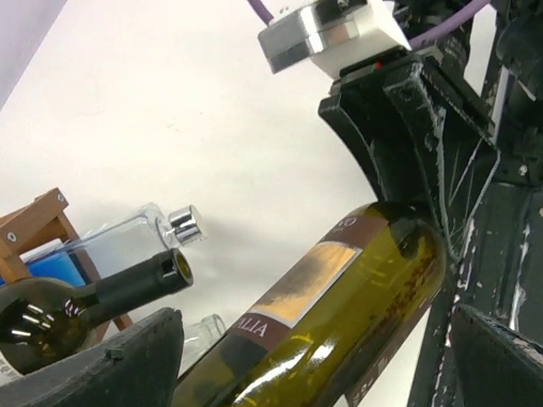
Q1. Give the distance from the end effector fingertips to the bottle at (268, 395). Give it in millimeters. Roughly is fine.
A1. Around 65 mm, I'd say.

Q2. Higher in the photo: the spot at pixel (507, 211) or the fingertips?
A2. The spot at pixel (507, 211) is higher in the photo.

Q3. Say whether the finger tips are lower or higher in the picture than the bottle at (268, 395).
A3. The finger tips are higher in the picture.

